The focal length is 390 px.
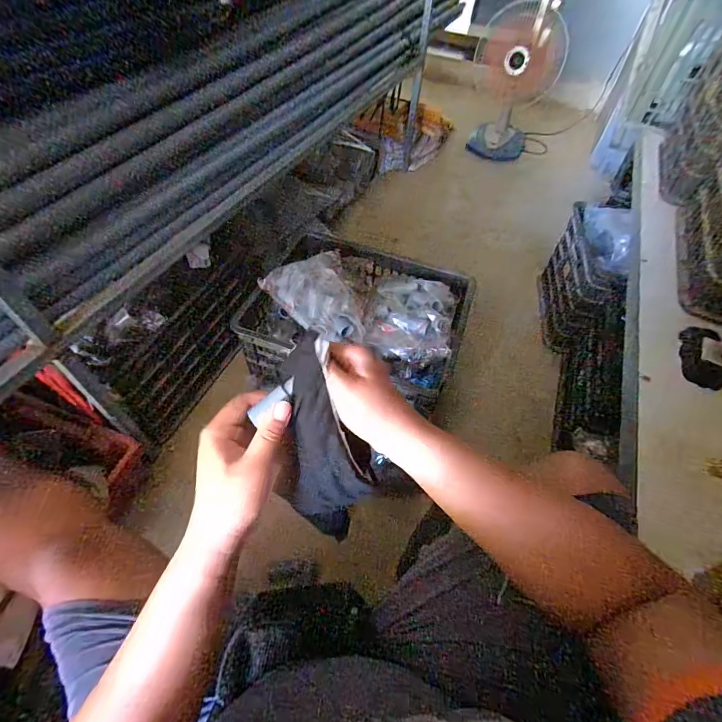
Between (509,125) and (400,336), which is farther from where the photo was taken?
(509,125)

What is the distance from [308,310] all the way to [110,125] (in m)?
0.425

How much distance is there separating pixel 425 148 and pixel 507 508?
76.15 inches

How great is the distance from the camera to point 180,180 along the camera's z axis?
0.698 metres

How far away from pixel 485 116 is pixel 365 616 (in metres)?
2.249

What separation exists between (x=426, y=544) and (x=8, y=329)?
626 millimetres

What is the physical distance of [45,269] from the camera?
1.808 feet

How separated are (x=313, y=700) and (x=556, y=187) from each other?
93.03 inches

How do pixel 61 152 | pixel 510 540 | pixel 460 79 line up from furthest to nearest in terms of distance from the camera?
pixel 460 79 → pixel 61 152 → pixel 510 540

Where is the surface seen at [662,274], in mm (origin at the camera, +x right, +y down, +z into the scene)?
(551, -159, 712)

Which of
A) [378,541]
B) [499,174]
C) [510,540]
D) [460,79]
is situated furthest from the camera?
[499,174]

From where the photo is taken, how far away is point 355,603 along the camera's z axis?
0.472m

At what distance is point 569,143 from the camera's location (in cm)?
196.7

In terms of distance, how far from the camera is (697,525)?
0.472 m

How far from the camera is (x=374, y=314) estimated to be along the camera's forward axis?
87.4 centimetres

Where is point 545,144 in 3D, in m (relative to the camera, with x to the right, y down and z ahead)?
(0.955, -1.123, 2.018)

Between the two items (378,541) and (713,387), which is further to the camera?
(713,387)

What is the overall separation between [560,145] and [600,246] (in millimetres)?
1259

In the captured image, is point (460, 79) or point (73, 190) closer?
point (73, 190)

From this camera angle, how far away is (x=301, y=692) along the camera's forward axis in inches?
16.92

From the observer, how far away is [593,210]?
43.53 inches

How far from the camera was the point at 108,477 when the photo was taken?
2.473 ft

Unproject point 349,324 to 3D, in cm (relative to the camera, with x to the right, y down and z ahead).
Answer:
(-2.3, -7.5, 80.2)
